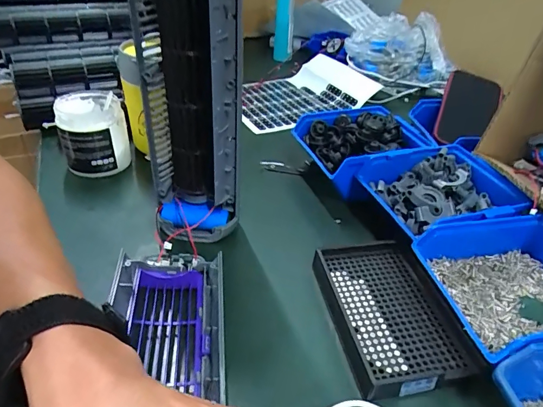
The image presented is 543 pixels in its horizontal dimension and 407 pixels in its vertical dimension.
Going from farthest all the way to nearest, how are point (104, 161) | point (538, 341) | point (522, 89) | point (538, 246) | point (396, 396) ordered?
1. point (104, 161)
2. point (522, 89)
3. point (538, 246)
4. point (396, 396)
5. point (538, 341)

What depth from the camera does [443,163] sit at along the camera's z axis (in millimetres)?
449

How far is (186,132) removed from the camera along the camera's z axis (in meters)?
0.364

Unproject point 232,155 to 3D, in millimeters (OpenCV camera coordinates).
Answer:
(-36, -45, 374)

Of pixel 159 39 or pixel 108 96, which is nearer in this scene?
pixel 159 39

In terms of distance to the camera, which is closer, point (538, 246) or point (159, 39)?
point (159, 39)

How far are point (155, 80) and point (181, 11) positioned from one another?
0.076 meters

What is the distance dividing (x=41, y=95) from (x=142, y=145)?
0.170 meters

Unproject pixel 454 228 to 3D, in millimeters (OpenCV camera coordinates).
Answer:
(159, 21, 347)

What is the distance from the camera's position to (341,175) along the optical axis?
430mm

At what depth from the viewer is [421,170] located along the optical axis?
44.7cm

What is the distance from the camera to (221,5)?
29.3 centimetres

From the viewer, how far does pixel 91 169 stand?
47.9 cm

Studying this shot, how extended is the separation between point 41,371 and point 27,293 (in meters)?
0.053

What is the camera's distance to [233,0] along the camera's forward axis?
290 mm

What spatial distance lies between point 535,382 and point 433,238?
0.123 m

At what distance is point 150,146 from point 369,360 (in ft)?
0.878

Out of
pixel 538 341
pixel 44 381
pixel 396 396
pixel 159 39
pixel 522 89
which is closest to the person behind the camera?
pixel 44 381

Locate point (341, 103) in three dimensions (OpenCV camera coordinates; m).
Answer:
(0.124, -0.178, 0.710)

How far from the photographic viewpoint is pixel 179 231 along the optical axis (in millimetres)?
402

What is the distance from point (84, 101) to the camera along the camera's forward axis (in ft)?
1.566

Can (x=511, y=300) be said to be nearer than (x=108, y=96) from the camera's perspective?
Yes

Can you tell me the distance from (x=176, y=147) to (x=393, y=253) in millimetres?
229
